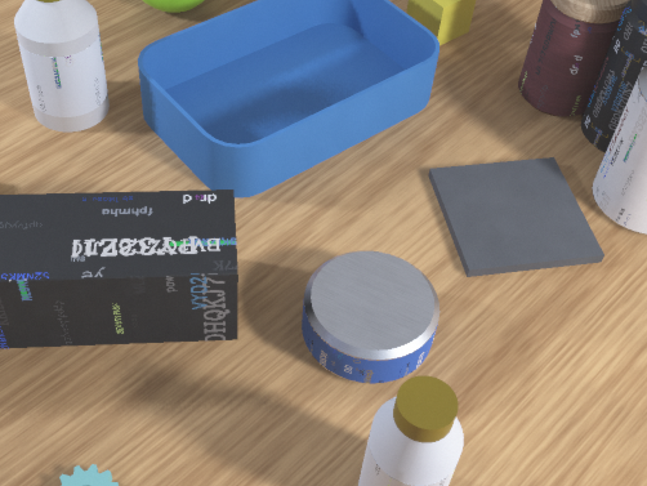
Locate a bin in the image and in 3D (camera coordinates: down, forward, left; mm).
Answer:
(285,81), at (-133, 740, 31)

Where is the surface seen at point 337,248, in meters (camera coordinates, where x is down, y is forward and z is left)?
(0.004, 0.630, -0.009)

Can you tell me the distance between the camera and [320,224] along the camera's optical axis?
2.109 ft

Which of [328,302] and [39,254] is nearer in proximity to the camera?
[39,254]

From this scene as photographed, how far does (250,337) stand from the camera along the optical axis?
575mm

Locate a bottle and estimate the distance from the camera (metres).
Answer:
[410,456], 0.440 metres

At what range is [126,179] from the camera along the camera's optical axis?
0.658m

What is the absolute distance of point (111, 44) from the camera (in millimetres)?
761

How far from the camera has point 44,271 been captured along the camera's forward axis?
512mm

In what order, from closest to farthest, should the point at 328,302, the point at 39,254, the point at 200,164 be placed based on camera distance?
the point at 39,254 < the point at 328,302 < the point at 200,164

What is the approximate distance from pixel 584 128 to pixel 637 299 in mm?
162

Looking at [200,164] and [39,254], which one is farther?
[200,164]

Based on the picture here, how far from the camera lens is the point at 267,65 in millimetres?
752

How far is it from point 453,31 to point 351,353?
0.371 meters

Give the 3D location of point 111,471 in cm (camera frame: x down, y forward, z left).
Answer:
(13.0, 50.7, 12.1)

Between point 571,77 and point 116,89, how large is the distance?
1.181 feet

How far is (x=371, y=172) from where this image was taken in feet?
2.237

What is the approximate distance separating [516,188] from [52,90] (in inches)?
13.78

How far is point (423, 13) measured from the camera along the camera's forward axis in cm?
78.2
